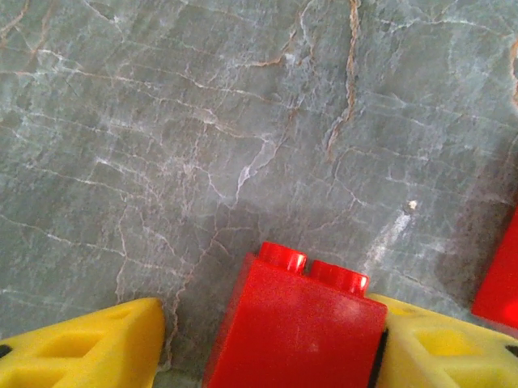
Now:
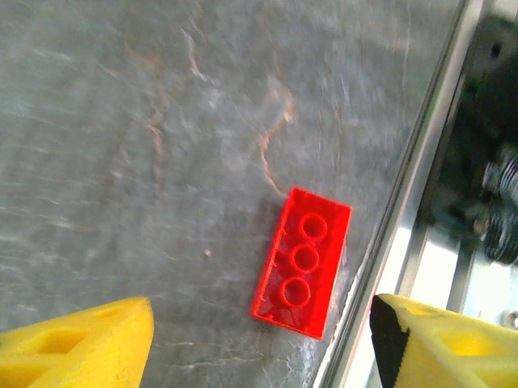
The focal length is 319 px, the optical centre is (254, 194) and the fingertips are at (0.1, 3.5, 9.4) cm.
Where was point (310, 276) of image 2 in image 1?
out of view
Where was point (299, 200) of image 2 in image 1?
out of view
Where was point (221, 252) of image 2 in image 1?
[433, 209]
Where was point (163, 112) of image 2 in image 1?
out of view
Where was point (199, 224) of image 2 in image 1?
[404, 158]
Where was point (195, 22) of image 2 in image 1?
out of view
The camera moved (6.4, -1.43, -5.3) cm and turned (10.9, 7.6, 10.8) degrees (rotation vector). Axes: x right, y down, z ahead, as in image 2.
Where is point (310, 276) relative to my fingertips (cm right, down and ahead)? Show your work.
In image 1: out of view, so can't triangulate
Depth by eye ≈ 15.1 cm
Right of the camera = (x − centre x) × depth ÷ focal length = (310 − 254) × 15.1 ÷ 319 = 2.7 cm
Down from the camera = (y − centre y) × depth ÷ focal length = (276 − 194) × 15.1 ÷ 319 = 3.9 cm
Offset = (right, down, depth) − fingertips = (2.7, 3.9, 15.1) − (0.1, 3.5, 9.4) = (2.6, 0.4, 5.7) cm
Is that point where the fingertips would close? no
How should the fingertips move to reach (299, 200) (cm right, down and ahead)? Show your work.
In image 1: out of view, so can't triangulate
Depth by eye ≈ 15.9 cm
Right of the camera = (x − centre x) × depth ÷ focal length = (299 − 254) × 15.9 ÷ 319 = 2.2 cm
Down from the camera = (y − centre y) × depth ÷ focal length = (200 − 194) × 15.9 ÷ 319 = 0.3 cm
Offset = (right, down, depth) − fingertips = (2.2, 0.3, 15.9) − (0.1, 3.5, 9.4) = (2.1, -3.2, 6.5) cm
Is that point where the fingertips would close? no
